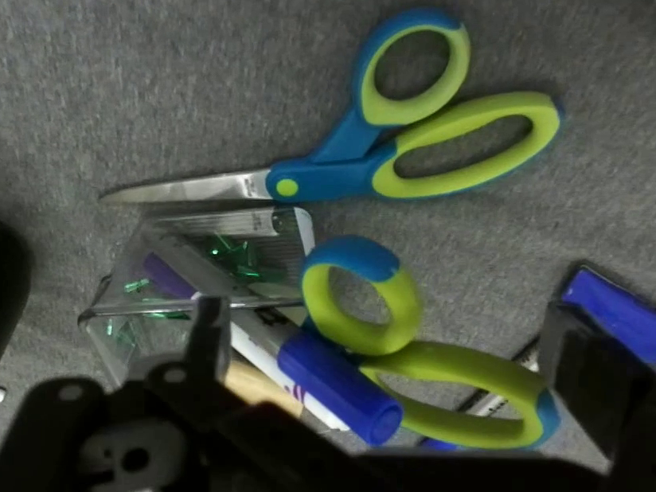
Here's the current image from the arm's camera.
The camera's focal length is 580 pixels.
Work out how far the green-and-blue-handled scissors located at (x=434, y=353) is from the camera's viewpoint. Report lengths in cm. 19.0 centimeters, roughly.
Which one's nearer, point (x=29, y=404) or point (x=283, y=79)? Point (x=29, y=404) is closest.
Is the gap between the camera and point (x=229, y=257) smaller than 50 centimeters? Yes or no? Yes
Point (x=145, y=416) and the green-and-blue-handled scissors located at (x=434, y=353): distance? Report lengths in cm. roughly 10.7 centimeters
Depth-wise, which is further back, point (x=632, y=271) or point (x=186, y=154)? Looks like point (x=632, y=271).
What is the depth value of point (x=145, y=416)? Report lengths in cm. Its depth is about 10.7 centimeters.
